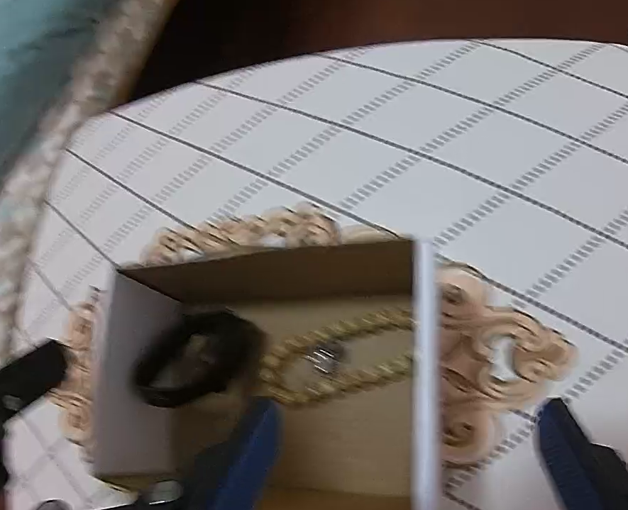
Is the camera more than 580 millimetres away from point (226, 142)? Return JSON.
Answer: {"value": false}
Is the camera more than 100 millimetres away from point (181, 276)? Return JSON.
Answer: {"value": true}
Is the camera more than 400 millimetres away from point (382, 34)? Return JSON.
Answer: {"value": true}
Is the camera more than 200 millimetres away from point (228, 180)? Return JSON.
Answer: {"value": true}
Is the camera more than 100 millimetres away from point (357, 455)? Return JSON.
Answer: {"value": true}
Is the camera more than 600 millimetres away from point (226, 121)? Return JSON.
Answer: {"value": false}
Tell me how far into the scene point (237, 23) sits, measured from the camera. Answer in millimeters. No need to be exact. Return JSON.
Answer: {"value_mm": 1156}
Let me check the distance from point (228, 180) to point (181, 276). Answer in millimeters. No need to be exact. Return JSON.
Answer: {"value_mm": 104}
